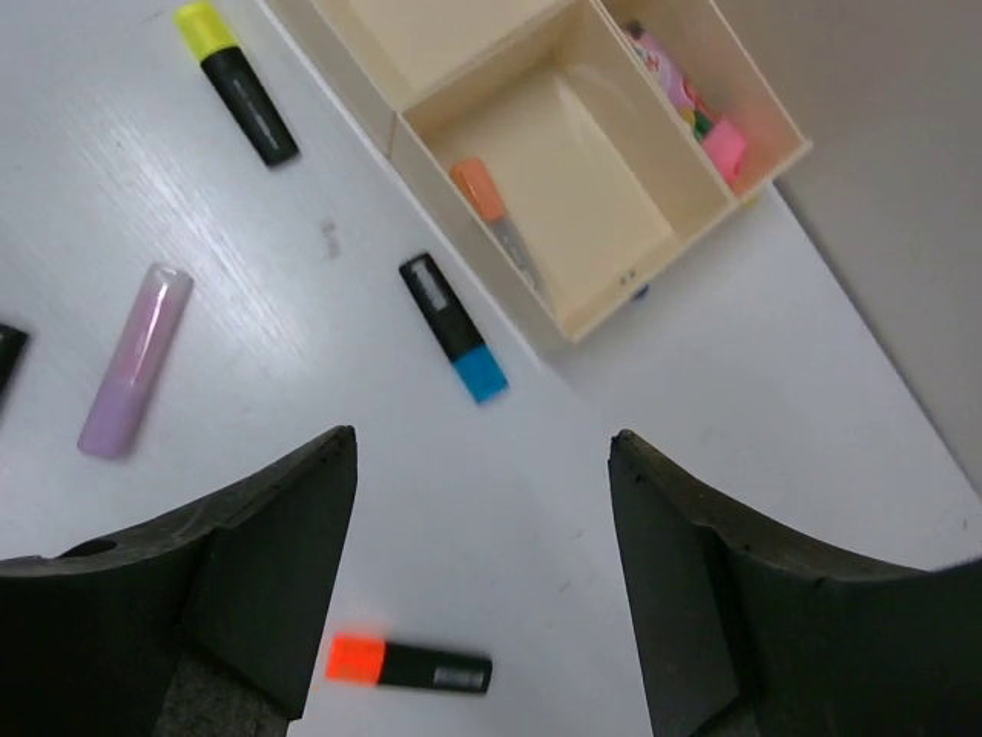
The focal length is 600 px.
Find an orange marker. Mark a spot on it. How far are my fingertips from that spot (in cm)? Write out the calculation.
Where the fingertips would meet: pixel (480, 441), depth ~ 14.9 cm
Orange marker: pixel (362, 660), depth ~ 36.7 cm
Forward = object depth - fingertip depth = 36.7 - 14.9 = 21.8 cm
Right of the fingertips ~ -8.1 cm
Down from the fingertips ~ 16.3 cm
Distance = sqrt(forward**2 + right**2 + down**2) = sqrt(21.8**2 + (-8.1)**2 + 16.3**2) = 28.4 cm
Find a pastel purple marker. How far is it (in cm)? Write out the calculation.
Position in the image: (114, 418)
Edge pixels: (99, 455), (173, 269)
Size in the image = sqrt((173 - 99)**2 + (455 - 269)**2) = 200 px
Actual size ~ 11.7 cm
Depth = focal length * actual size / size in the image = 600 * 11.7 / 200 = 35.1 cm
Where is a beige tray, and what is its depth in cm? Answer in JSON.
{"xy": [527, 85], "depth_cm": 42.7}
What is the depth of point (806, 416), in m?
0.475
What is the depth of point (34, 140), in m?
0.354
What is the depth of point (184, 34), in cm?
36.8
